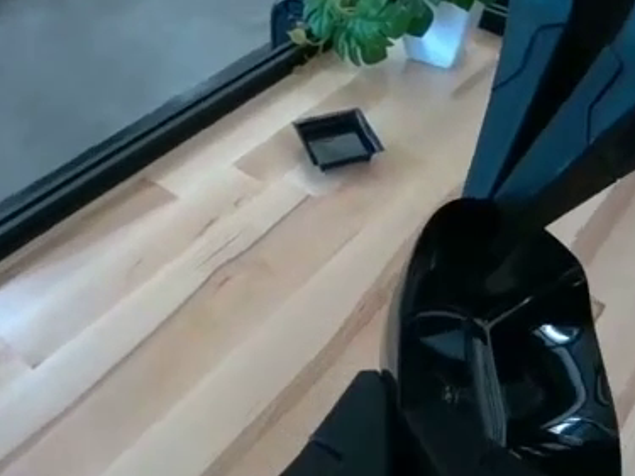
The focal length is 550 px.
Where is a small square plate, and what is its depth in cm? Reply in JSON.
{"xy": [341, 139], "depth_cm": 47.1}
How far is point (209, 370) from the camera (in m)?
0.345
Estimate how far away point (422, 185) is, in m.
0.451
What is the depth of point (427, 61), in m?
0.558
